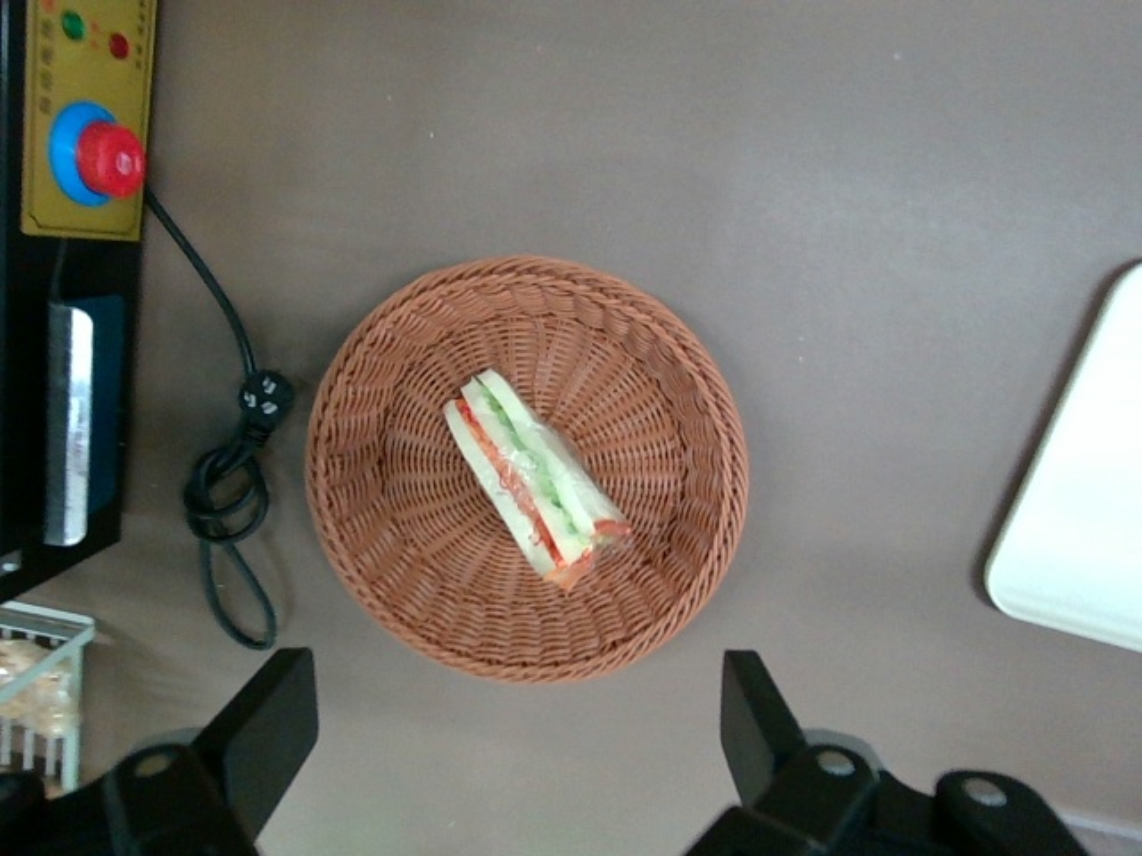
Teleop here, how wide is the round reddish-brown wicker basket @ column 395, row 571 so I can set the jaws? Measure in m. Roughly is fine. About 0.29 m across.
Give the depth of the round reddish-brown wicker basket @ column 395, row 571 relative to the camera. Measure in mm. I'd estimate 503 mm.
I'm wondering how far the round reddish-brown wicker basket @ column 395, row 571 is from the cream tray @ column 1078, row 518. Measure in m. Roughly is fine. Around 0.49 m, point to point.
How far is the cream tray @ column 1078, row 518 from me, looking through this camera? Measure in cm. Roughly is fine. The camera is 49 cm from the cream tray @ column 1078, row 518.
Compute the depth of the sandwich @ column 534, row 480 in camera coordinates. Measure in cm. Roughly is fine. Depth: 41 cm.
